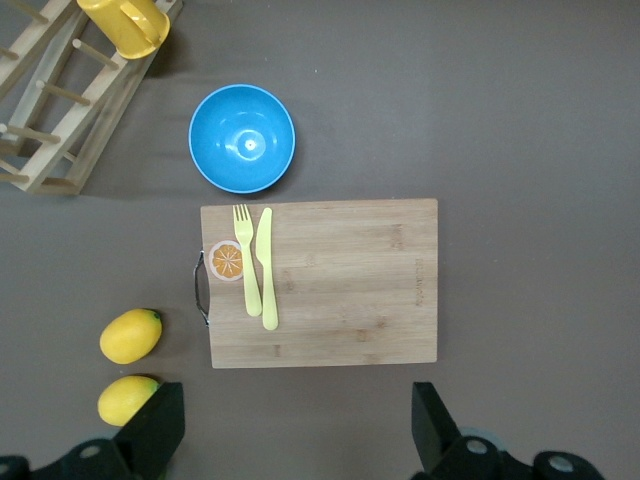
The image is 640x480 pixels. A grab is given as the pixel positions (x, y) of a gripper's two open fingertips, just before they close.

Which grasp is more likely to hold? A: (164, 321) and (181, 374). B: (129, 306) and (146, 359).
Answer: B

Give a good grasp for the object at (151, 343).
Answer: [[117, 309], [154, 357]]

